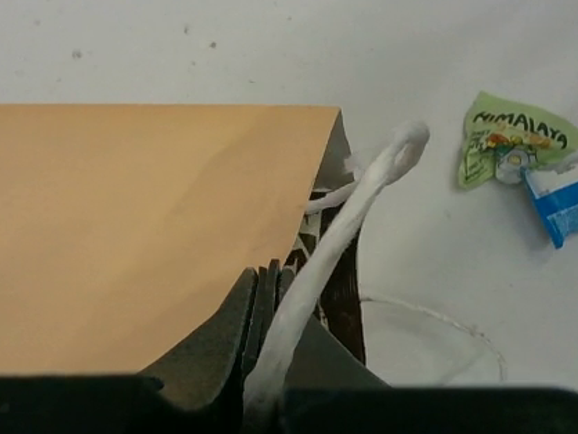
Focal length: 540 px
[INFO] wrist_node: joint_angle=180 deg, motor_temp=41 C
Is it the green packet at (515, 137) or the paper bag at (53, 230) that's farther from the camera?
the green packet
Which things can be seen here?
A tan bag, white cord handles, a green packet, a blue and white packet and dark gripper fingers are in view.
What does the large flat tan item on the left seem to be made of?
It seems to be made of paper or thin card.
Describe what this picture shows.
A dark gripper is at a white cord handle on a tan bag lying on a white surface, with a green packet and a blue and white packet off to the right.
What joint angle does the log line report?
180 degrees
